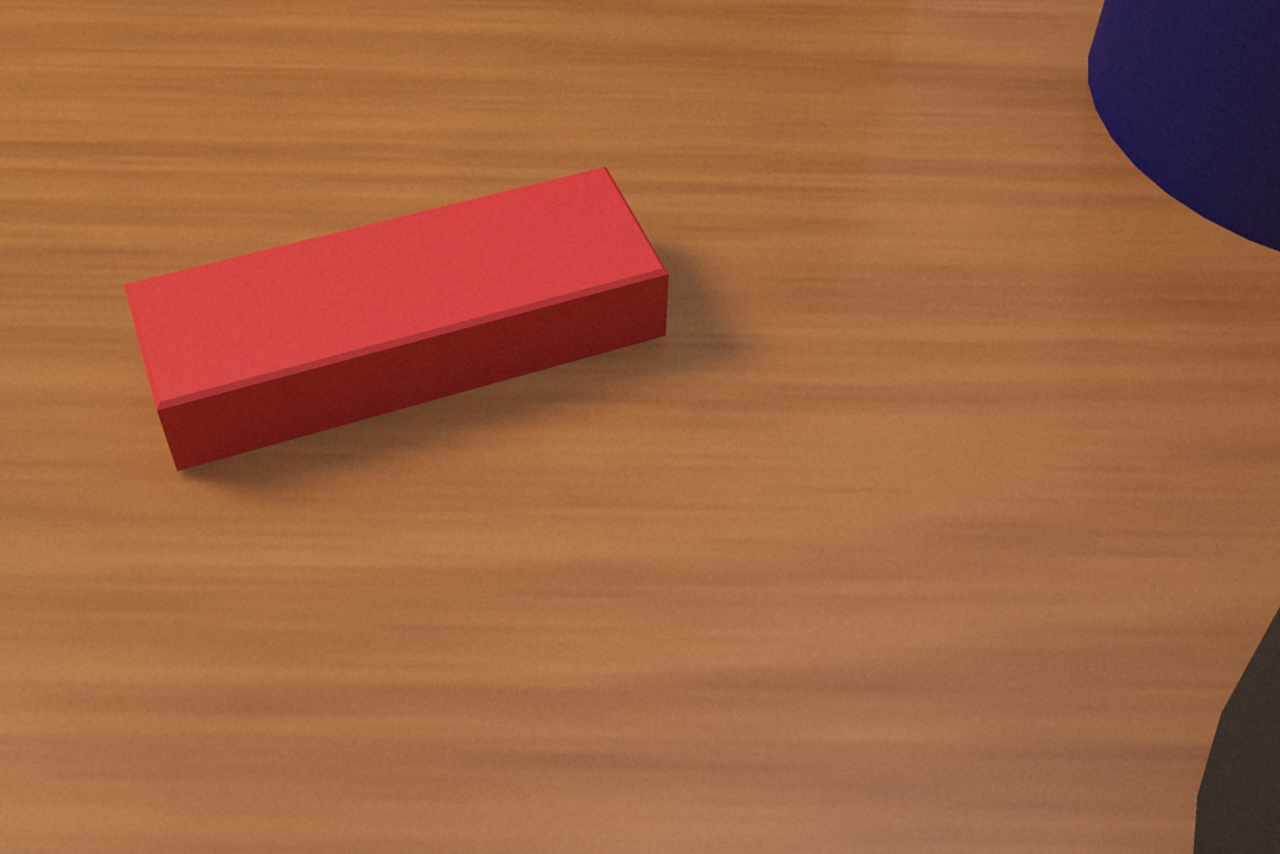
Q1. Using depth, how far is point (690, 157) from point (1262, 394) in cm? No need to be exact. Write numbers in words.
A1. Eleven centimetres.

Q2. Hey, which is nearer the camera, point (278, 405) or point (690, 157)?
A2. Point (278, 405).

Q3. For this image, determine the depth of the block at pixel (394, 314). (in cm) No need to be exact. Write numbers in words.
A3. Twenty-four centimetres.

Q4. What is the depth value of point (557, 331) in cm? No need to be exact. Write numbers in words.
A4. Twenty-five centimetres.

Q5. I'd like to know how much farther point (1262, 394) is than point (651, 739) from where the camera is. (in cm) No need to be exact. Write numbers in words.
A5. Four centimetres.

Q6. how far away is point (496, 243) from the camera in this shot
(in cm) No need to be exact. Write numbers in words.
A6. Twenty-six centimetres.

Q7. Depth reading at point (250, 322) in cm? No need to be exact. Write numbers in words.
A7. Twenty-four centimetres.

